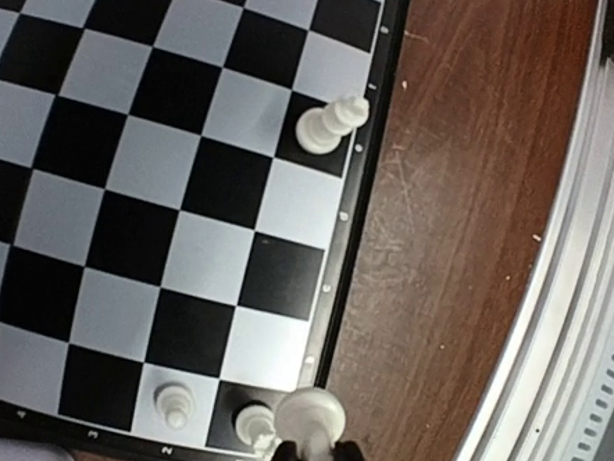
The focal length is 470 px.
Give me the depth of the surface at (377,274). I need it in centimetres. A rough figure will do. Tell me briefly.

Relative to the camera, the surface at (377,274) sits at a depth of 22 centimetres.

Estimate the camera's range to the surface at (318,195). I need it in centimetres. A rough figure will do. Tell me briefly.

The distance between the lens and the surface at (318,195) is 20 centimetres.

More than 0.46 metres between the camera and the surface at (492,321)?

nope

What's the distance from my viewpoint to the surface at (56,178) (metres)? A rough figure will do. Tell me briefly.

The surface at (56,178) has a depth from the camera of 0.17 metres.

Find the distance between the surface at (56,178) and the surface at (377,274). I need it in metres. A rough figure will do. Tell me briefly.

Taking depth into account, the surface at (56,178) and the surface at (377,274) are 0.15 metres apart.

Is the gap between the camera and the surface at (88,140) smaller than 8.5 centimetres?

nope

